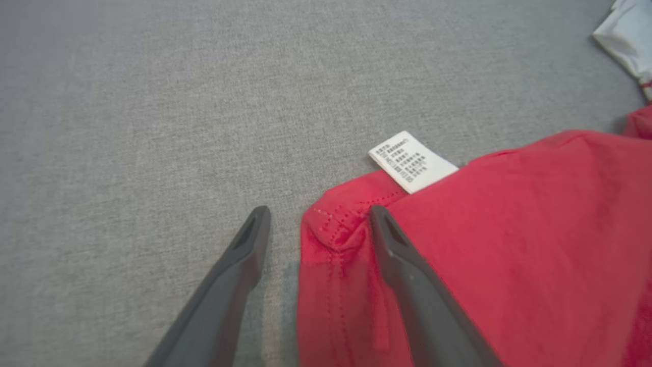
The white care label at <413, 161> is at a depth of 113 mm.
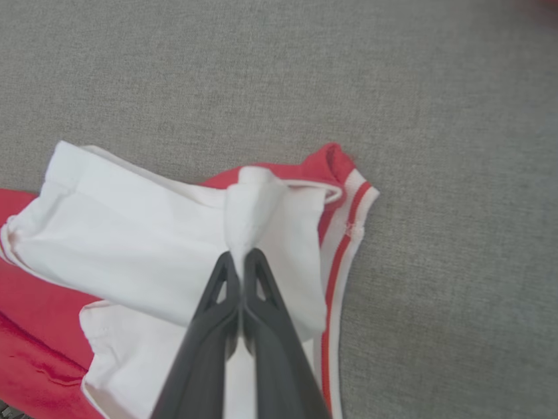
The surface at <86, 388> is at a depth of 159 mm.
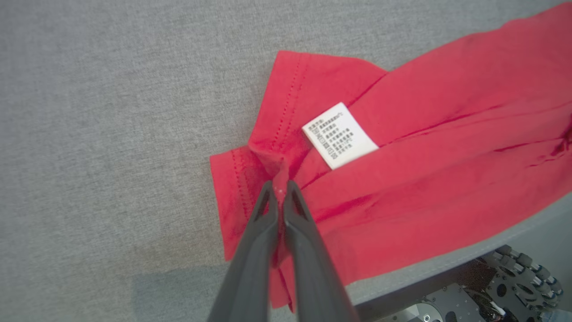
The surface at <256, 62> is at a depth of 134 mm.
